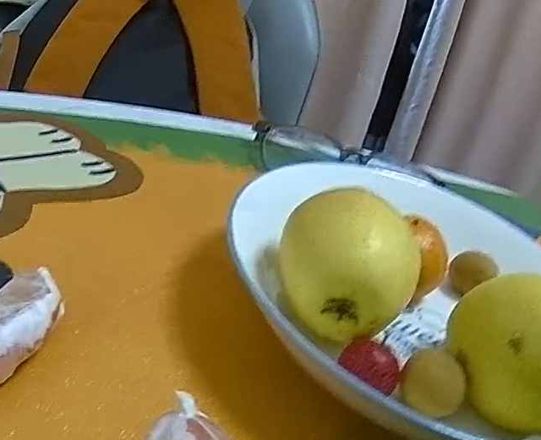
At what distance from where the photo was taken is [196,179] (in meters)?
0.38

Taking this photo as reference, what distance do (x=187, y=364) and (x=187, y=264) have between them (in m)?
0.07

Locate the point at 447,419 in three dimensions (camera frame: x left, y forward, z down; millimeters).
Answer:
(-72, 235, 76)

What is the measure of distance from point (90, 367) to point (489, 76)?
5.380ft

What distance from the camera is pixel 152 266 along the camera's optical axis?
29.2 centimetres

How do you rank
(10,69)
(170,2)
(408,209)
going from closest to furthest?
(408,209) < (10,69) < (170,2)

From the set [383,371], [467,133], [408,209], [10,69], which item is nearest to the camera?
[383,371]

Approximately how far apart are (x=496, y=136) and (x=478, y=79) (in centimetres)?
19.8

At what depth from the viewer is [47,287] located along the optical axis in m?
0.23

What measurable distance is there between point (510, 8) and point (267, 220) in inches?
60.67

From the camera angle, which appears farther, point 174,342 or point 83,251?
point 83,251

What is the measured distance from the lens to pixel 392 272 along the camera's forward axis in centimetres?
24.2

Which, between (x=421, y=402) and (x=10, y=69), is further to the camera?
(x=10, y=69)

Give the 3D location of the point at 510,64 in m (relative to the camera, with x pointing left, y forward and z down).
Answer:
(-0.669, 1.638, -0.450)

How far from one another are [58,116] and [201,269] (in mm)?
195

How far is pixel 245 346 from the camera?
0.26m

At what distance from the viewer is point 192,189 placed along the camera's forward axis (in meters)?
0.37

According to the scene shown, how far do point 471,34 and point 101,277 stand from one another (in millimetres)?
1532

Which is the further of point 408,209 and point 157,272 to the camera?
point 408,209

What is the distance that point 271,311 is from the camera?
220 mm

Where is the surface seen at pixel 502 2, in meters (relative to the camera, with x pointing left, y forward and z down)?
(-0.623, 1.537, -0.598)

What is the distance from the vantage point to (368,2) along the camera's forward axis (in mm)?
1529

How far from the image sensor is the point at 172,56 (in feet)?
2.24
